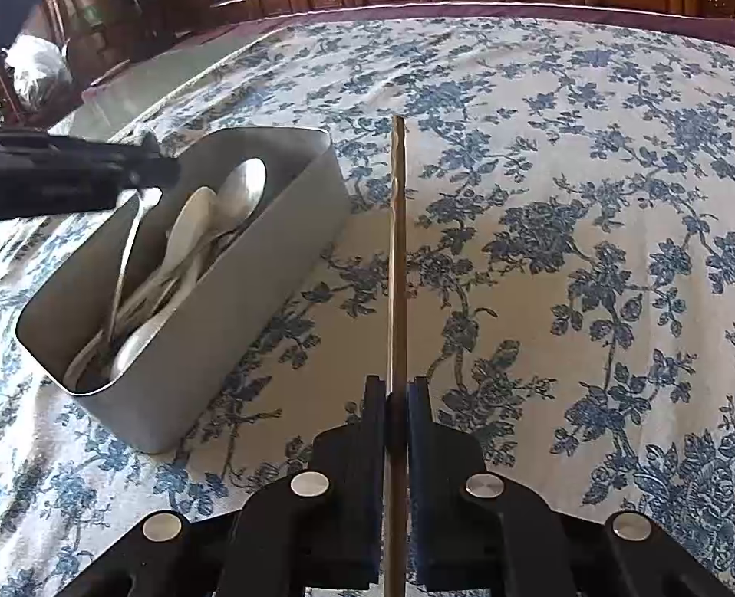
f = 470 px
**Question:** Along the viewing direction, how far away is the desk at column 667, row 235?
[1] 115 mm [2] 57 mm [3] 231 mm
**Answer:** 3

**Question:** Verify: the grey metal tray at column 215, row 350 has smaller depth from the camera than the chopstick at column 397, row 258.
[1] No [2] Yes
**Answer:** 1

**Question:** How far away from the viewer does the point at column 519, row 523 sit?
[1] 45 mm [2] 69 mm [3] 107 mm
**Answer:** 2

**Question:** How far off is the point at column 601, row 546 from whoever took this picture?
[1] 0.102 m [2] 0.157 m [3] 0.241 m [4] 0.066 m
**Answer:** 4

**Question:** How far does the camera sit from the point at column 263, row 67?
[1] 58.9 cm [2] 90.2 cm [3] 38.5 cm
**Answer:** 1

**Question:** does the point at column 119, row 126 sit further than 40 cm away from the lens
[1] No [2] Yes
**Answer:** 2

